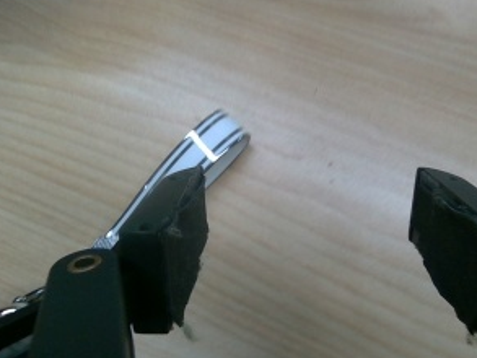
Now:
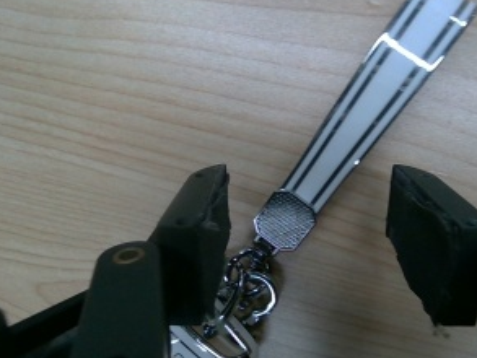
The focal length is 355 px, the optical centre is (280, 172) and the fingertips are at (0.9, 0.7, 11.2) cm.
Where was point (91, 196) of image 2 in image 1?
out of view
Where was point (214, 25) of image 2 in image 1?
[90, 114]
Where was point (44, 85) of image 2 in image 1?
out of view
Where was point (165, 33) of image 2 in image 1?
[55, 114]
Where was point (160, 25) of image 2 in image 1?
[53, 107]
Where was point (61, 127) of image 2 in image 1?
out of view
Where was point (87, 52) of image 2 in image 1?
out of view
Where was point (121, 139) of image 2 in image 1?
[1, 183]
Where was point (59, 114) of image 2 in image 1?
out of view
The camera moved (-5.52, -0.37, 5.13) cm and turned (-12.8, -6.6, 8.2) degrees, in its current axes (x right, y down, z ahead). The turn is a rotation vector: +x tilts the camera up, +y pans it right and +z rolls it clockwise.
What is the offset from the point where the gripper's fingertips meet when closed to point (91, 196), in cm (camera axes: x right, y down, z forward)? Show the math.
In image 1: out of view, so can't triangulate
Depth ≈ 13.0 cm
Right of the camera = (x - centre x) × depth / focal length = (91 - 280) × 13.0 / 355 = -6.9 cm
Down from the camera = (y - centre y) × depth / focal length = (196 - 172) × 13.0 / 355 = 0.9 cm
From the fingertips = (right, down, depth) - fingertips = (-6.9, 0.9, 13.0) - (0.9, 0.7, 11.2) = (-7.8, 0.2, 1.8) cm
Would the fingertips close on that exact spot? no
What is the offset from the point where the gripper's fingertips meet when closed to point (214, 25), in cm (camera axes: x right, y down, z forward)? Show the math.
In image 1: (90, 114)
Lens distortion: small
Corrected for the turn = (90, 114) rotated by (12.8, 6.6, -8.2) degrees = (119, 60)
Shift in x = 119 - 214 = -95 px
Pixels from centre = 119 - 280 = -161 px
Depth = (focal length × move right - pixels from centre × move ahead) / shift = (355 × (-5.52) - (-161) × 5.13) / (-95) = (-1959.6 - (-825.93)) / (-95) = -1133.67 / (-95) = 11.9 cm
Right of the camera = (x - centre x) × depth / focal length = (214 - 280) × 11.9 / 355 = -2.2 cm
Down from the camera = (y - centre y) × depth / focal length = (25 - 172) × 11.9 / 355 = -4.9 cm
From the fingertips = (right, down, depth) - fingertips = (-2.2, -4.9, 11.9) - (0.9, 0.7, 11.2) = (-3.1, -5.6, 0.7) cm
Would the fingertips close on that exact spot? no
